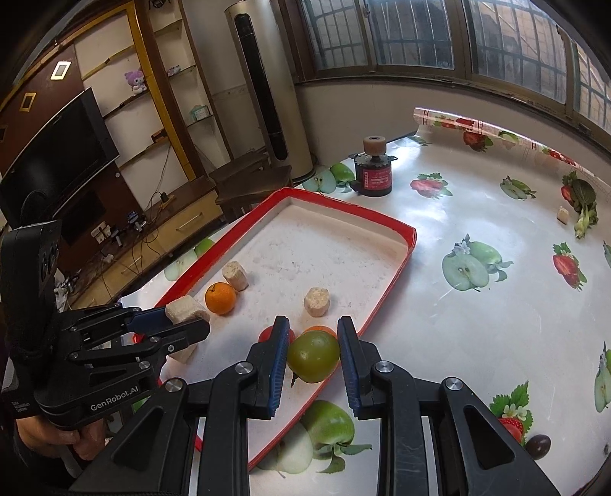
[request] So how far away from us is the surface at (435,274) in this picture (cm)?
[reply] Roughly 23 centimetres from the viewpoint.
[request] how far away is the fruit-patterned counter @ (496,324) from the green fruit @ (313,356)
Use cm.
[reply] About 20 centimetres, straight-line.
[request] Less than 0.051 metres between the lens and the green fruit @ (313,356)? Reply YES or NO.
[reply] NO
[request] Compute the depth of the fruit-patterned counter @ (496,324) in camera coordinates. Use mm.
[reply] Maybe 174 millimetres.
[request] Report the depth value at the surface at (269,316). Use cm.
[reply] Somewhere near 24 centimetres.
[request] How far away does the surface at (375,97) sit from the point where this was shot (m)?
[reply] Approximately 1.24 metres.
